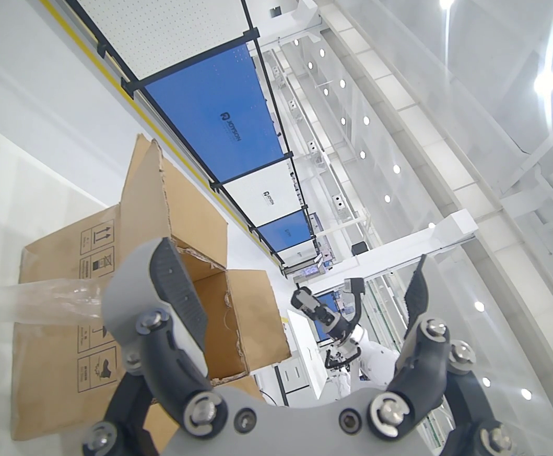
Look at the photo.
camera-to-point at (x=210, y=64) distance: 2.2 m
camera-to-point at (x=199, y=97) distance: 2.5 m
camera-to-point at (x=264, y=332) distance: 0.5 m
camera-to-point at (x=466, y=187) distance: 6.3 m
